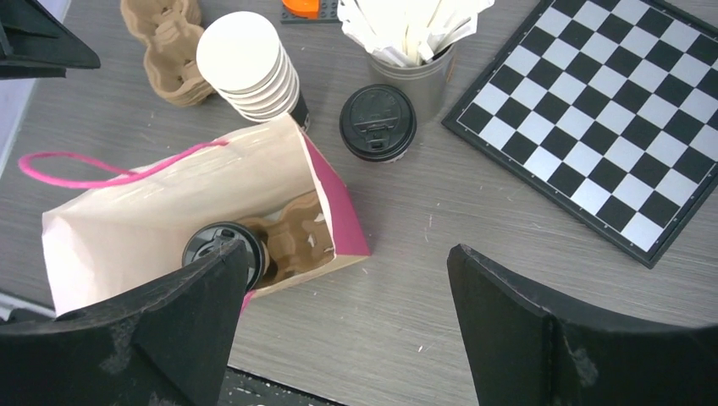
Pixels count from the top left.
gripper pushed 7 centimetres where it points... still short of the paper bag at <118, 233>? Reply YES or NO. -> YES
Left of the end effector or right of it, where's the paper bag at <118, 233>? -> Left
